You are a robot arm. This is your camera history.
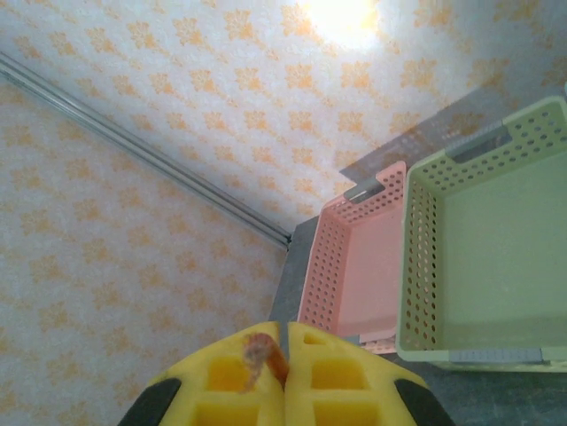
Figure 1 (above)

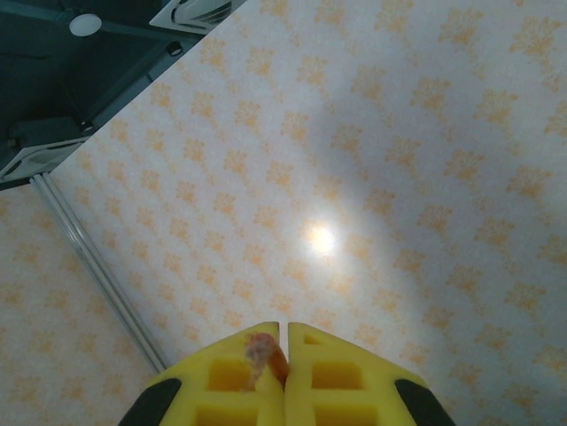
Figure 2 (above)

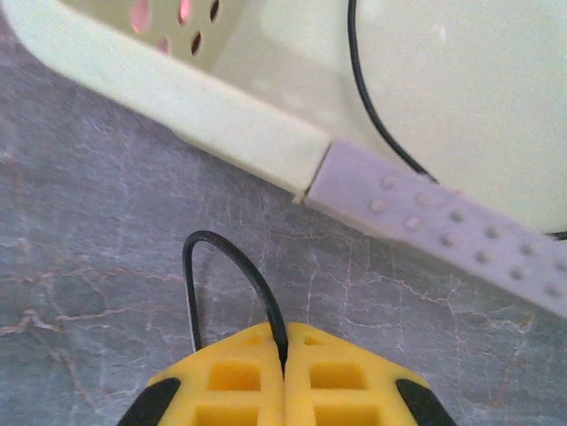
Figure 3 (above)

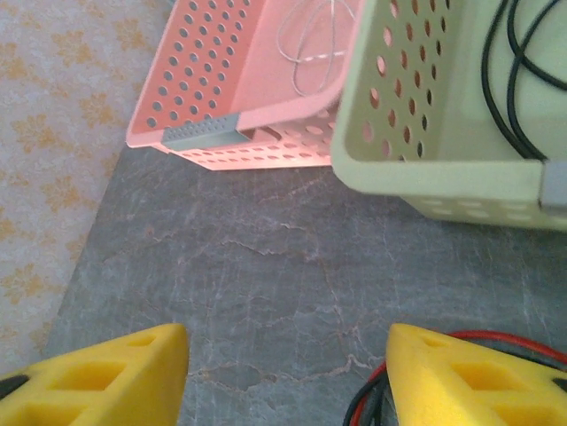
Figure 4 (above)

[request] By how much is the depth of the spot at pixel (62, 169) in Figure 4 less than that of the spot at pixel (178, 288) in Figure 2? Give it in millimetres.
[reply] 321
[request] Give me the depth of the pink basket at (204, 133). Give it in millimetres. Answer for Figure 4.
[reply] 196
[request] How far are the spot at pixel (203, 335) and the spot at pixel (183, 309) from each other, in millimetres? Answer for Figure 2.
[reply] 82
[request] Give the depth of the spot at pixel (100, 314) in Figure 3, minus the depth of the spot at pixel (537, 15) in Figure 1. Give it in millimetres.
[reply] -290
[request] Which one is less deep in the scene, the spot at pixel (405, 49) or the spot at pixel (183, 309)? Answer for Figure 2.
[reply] spot at pixel (405, 49)
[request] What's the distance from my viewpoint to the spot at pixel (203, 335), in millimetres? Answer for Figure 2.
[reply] 864
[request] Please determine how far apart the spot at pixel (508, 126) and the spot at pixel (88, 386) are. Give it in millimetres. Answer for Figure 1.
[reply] 807
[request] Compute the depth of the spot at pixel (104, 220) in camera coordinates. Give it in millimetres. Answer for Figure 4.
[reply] 467
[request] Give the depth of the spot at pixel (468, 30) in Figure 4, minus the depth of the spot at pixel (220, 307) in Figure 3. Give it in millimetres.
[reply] 61
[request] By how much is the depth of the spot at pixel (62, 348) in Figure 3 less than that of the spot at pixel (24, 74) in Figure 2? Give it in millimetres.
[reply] 3126
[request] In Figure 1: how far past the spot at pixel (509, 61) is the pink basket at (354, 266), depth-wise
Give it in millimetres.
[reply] 185
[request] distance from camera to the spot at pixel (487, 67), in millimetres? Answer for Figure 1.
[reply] 485
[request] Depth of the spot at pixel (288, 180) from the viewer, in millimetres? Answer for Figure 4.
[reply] 261
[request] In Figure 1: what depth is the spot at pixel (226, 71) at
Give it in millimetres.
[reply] 612
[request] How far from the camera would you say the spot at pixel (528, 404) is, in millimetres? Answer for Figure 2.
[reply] 623
